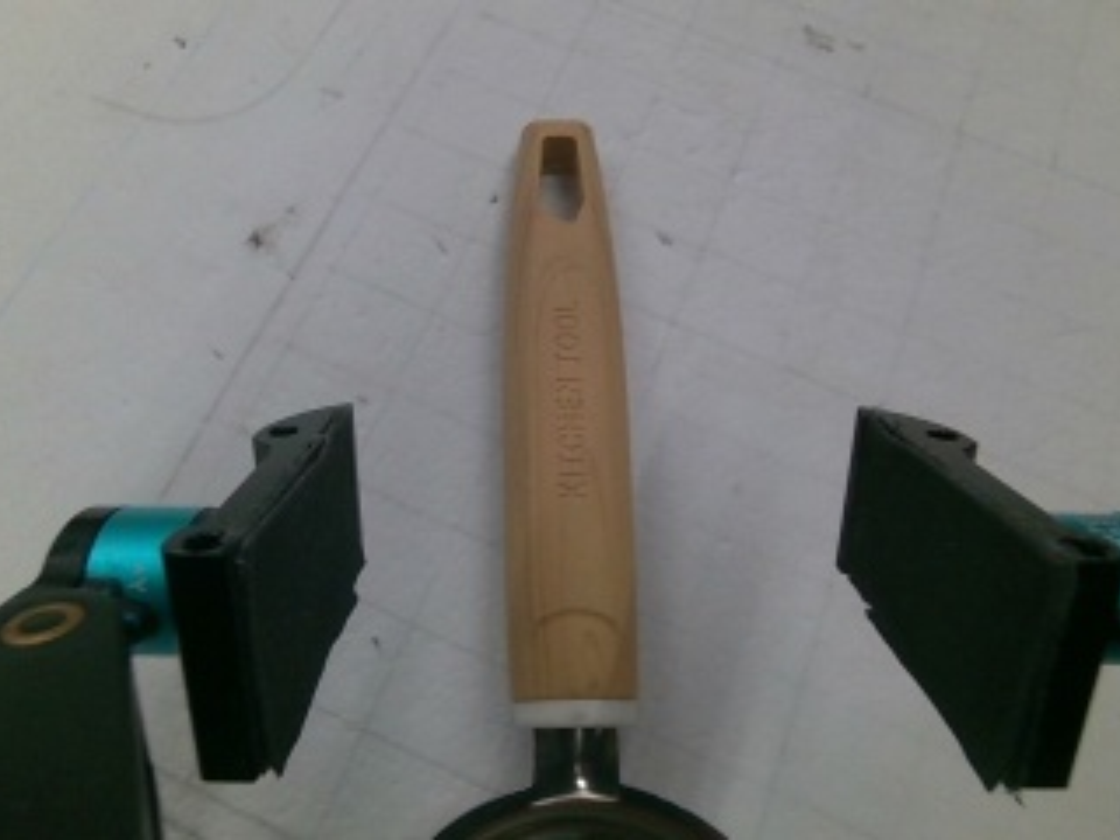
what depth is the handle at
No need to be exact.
~14 cm.
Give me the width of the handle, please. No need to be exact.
~2 cm.
